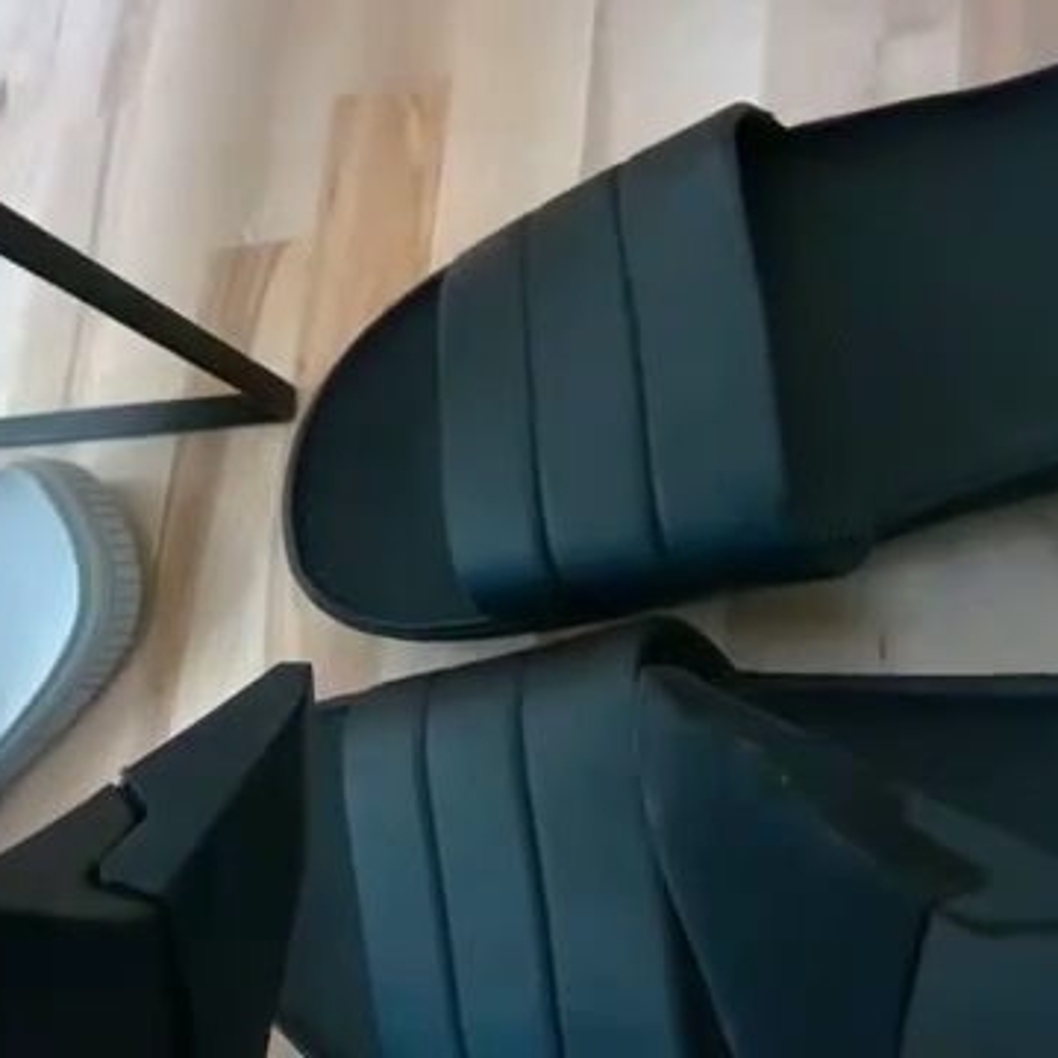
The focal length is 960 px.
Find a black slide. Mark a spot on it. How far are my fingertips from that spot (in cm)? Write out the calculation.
Where the fingertips would meet: at (478, 706), depth ≈ 11.0 cm
Black slide: at (874, 321), depth ≈ 19.1 cm
Forward = object depth − fingertip depth = 19.1 − 11.0 = 8.1 cm
Right of the fingertips ≈ 8.8 cm
Down from the fingertips ≈ -6.3 cm
Total distance = √(forward² + right² + down²) = √(8.1² + 8.8² + (-6.3)²) = 13.5 cm
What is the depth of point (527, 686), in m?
0.183
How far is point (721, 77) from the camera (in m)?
0.244
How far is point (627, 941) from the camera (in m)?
0.162
